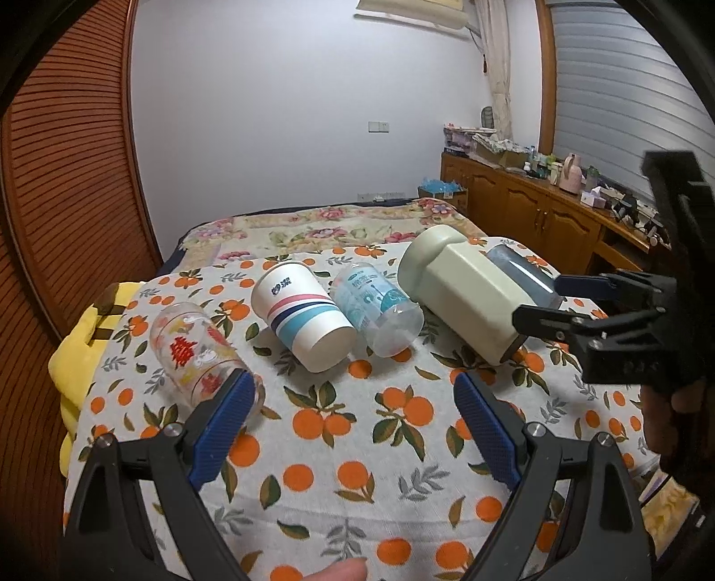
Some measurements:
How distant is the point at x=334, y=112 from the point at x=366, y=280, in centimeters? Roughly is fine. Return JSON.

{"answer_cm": 201}

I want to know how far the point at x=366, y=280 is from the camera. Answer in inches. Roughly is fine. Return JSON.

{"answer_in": 10}

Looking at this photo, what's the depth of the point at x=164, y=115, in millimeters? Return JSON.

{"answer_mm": 1316}

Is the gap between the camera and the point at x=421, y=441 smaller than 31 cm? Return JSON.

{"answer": true}

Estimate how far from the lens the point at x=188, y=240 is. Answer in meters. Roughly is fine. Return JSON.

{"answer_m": 1.08}

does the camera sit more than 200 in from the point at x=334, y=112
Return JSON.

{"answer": false}

